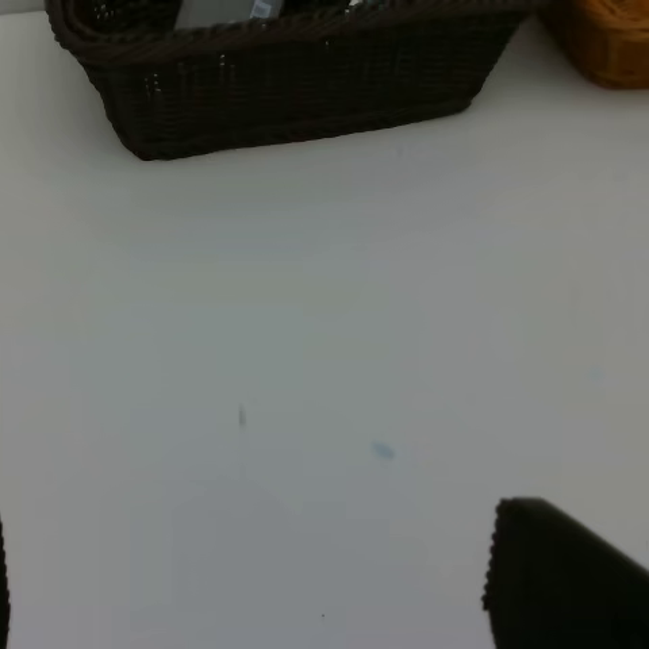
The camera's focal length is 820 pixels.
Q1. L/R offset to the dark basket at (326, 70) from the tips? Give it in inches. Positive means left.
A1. -2.5

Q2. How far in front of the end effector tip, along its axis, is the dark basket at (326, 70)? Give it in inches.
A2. 17.0

